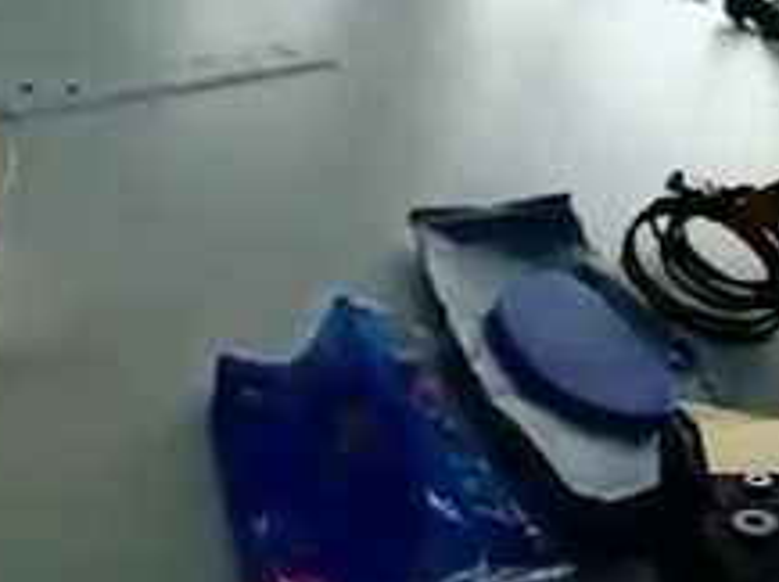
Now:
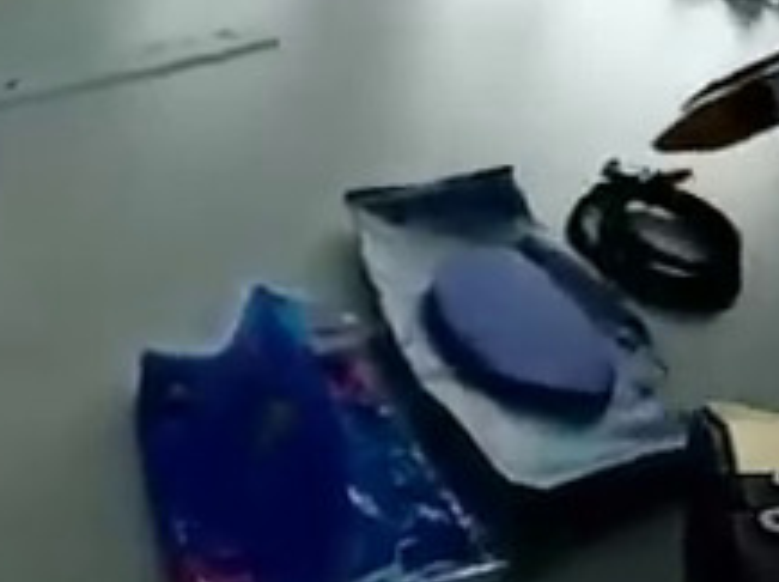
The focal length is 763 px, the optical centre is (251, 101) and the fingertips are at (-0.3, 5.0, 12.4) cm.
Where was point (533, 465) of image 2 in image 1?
[598, 479]
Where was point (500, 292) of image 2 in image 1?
[561, 314]
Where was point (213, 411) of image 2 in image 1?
[288, 416]
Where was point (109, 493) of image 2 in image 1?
[185, 493]
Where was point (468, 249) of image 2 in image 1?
[529, 271]
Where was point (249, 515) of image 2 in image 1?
[329, 517]
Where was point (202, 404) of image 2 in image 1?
[277, 408]
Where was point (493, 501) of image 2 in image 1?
[560, 512]
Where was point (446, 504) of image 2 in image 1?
[514, 514]
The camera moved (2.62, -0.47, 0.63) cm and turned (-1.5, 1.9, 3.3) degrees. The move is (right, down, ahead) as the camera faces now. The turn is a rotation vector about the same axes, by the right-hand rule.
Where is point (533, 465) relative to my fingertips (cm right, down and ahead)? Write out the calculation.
In image 1: (598, 479)
Lens distortion: too large to triangulate
Estimated depth: about 23.5 cm
Right of the camera: about 10.0 cm
Down from the camera: about 12.9 cm
Offset = (right, down, depth) - fingertips = (10.0, 12.9, 23.5) - (-0.3, 5.0, 12.4) = (10.3, 7.9, 11.1) cm
Between the fingers? no
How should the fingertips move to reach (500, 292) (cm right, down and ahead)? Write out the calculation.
In image 1: (561, 314)
Lens distortion: too large to triangulate
Estimated depth: about 32.9 cm
Right of the camera: about 11.5 cm
Down from the camera: about 8.8 cm
Offset = (right, down, depth) - fingertips = (11.5, 8.8, 32.9) - (-0.3, 5.0, 12.4) = (11.8, 3.8, 20.5) cm
Between the fingers? no
